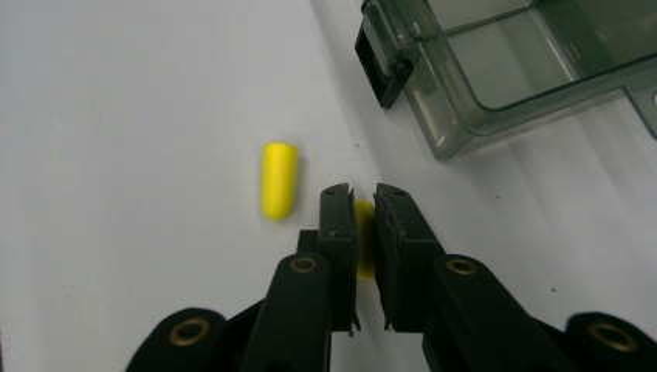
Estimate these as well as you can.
Tell me the distance from the viewpoint to the spot at pixel (270, 90). Roughly is fine.
I'd estimate 0.13 m.
Tell me how far into the scene the box near (496, 70) sits, measured from the camera. Roughly is fine.
0.13 m.
How far away does the spot at pixel (375, 326) sit from the point where this was shot? Roughly is fine.
Maybe 0.11 m.
camera distance: the spot at pixel (242, 16) less than the spot at pixel (123, 316)? Return a boolean.
False
Let me know the depth of the spot at pixel (617, 58). Roughly is fine.
The spot at pixel (617, 58) sits about 0.11 m away.
Camera distance of the spot at pixel (192, 151)? Roughly is fine.
The camera is 0.12 m from the spot at pixel (192, 151).
From the camera, how far is the spot at pixel (208, 264)? Roughly is fine.
0.11 m.
Straight-line distance, the spot at pixel (242, 16) to the box near (496, 70)? Roughly is fine.
About 0.10 m.
